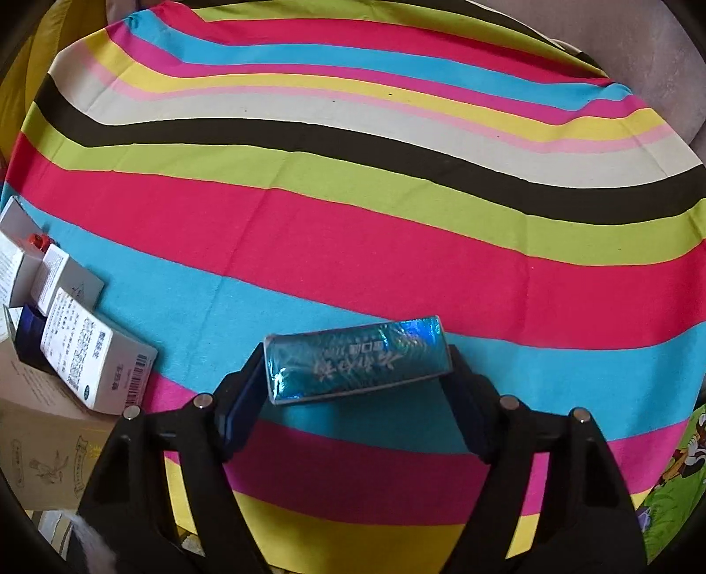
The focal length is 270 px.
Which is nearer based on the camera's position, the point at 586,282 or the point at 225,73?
the point at 586,282

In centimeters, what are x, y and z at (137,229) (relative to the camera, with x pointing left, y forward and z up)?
(16.6, 15.7, 3.5)

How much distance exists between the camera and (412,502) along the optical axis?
10.1 centimetres

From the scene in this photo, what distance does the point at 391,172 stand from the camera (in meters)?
0.20

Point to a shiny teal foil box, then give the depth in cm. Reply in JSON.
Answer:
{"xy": [358, 360], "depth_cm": 8.9}

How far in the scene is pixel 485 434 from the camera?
0.213ft

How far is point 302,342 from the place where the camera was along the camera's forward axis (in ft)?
0.29

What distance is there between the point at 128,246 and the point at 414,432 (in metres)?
0.23

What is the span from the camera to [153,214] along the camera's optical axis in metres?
0.16

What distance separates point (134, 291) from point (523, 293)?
0.26m

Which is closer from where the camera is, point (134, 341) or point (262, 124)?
point (134, 341)

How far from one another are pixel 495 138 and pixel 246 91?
29.3 centimetres

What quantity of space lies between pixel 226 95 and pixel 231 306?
0.28m

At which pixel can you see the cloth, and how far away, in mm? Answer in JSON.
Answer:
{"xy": [353, 247], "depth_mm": 165}

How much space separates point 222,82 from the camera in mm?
269

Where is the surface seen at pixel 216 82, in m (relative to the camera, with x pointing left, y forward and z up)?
(0.193, 0.270, 0.267)

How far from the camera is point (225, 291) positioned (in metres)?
0.14

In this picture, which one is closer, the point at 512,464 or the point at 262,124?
the point at 512,464

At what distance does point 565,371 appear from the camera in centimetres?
13.1
